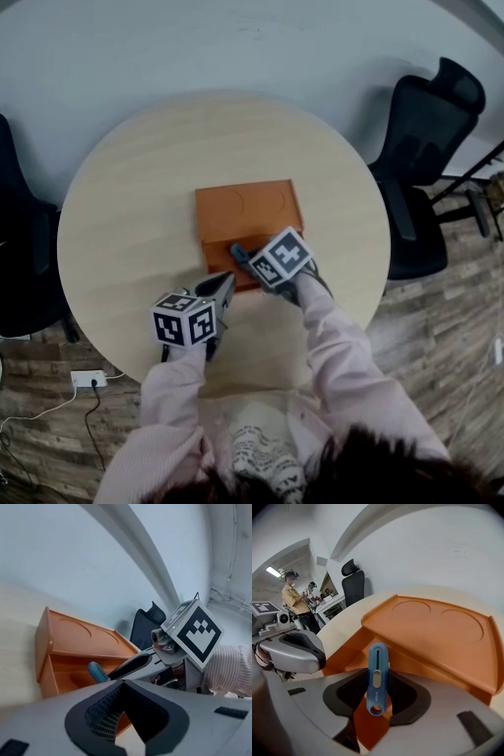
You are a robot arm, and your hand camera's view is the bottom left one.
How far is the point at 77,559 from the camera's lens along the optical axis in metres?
0.541

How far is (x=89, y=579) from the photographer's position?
0.667 metres

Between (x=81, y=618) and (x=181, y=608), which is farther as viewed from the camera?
(x=81, y=618)

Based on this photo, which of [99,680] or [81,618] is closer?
[99,680]

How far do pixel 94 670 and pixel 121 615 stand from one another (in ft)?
3.110

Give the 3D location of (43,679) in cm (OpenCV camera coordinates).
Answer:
(-12.4, 7.6, 12.3)

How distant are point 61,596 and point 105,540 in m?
0.496

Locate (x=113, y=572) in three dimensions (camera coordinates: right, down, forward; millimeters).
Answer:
(-97, -454, 753)

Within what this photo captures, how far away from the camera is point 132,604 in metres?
1.087

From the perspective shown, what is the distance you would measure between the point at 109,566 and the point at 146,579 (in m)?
0.454

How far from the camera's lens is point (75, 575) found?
594mm

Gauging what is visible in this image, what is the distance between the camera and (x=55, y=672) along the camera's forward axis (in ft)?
0.548

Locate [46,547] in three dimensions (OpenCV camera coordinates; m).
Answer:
(-0.439, -0.454, 0.385)

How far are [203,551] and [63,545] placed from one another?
199.3cm

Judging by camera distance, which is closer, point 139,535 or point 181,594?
point 139,535

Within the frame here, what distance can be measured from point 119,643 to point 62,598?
566mm

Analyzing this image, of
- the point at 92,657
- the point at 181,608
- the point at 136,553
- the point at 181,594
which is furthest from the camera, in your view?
the point at 181,594

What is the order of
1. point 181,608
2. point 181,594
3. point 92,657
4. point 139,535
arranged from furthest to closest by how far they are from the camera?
point 181,594
point 139,535
point 92,657
point 181,608

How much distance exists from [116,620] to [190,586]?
1.377m

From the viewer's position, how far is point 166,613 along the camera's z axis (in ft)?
5.575

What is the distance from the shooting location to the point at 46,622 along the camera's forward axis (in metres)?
0.157

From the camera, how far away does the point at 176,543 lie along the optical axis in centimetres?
78.4

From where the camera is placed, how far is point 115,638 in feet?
1.123
